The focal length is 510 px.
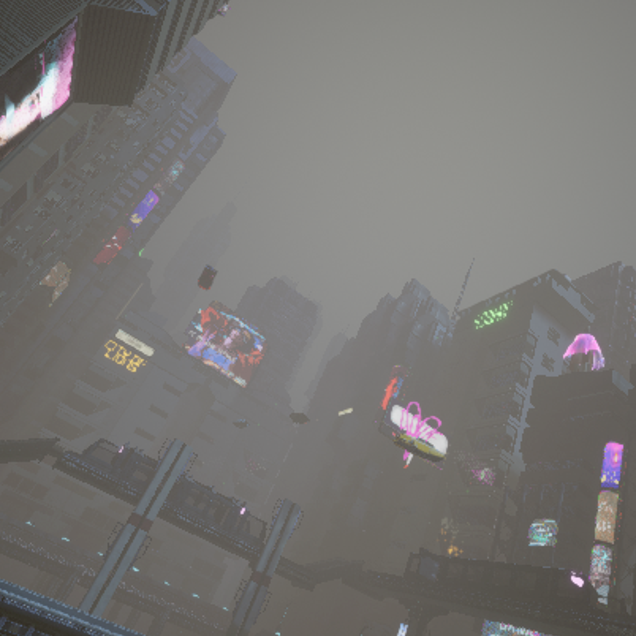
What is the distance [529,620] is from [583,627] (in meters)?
5.59

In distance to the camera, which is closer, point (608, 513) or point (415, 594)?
point (415, 594)

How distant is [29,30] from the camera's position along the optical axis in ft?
102

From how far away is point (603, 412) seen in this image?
194ft

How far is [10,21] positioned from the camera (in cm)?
3081

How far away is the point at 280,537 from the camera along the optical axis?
54628 mm

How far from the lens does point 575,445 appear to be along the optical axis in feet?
191

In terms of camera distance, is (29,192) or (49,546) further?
(49,546)

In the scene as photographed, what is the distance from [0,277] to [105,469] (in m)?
36.3

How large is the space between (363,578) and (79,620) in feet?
139

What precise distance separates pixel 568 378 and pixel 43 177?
232 feet

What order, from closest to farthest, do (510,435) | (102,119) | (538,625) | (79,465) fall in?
(538,625) < (79,465) < (102,119) < (510,435)

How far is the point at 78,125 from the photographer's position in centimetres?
6448

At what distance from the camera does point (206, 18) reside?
48413 mm

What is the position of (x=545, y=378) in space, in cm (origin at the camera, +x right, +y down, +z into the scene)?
(3195, 889, 6885)

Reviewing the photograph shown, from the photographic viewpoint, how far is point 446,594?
4774cm

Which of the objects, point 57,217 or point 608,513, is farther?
point 57,217

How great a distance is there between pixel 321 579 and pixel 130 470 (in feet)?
82.4

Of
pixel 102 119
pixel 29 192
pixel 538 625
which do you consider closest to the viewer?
pixel 538 625

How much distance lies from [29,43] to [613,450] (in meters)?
66.0

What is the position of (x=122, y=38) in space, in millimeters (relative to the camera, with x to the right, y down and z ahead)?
(-13205, -18838, 36803)

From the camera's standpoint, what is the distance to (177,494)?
52007 millimetres

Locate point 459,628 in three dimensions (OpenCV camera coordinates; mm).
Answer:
(18660, 40892, 62536)
